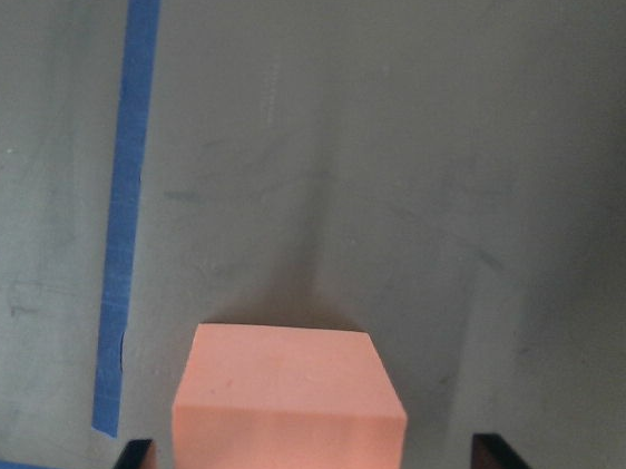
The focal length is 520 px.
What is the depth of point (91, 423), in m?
0.201
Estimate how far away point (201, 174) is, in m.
0.178
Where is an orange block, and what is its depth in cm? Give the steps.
Location: (290, 416)
Endpoints: (173, 426), (404, 426)
Size in pixels = 404 - 173 = 231 px
Physical size ≈ 6.0 cm
Depth = focal length × physical size / size in pixels = 520 × 6.0 / 231 = 13.5 cm
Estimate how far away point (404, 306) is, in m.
0.189
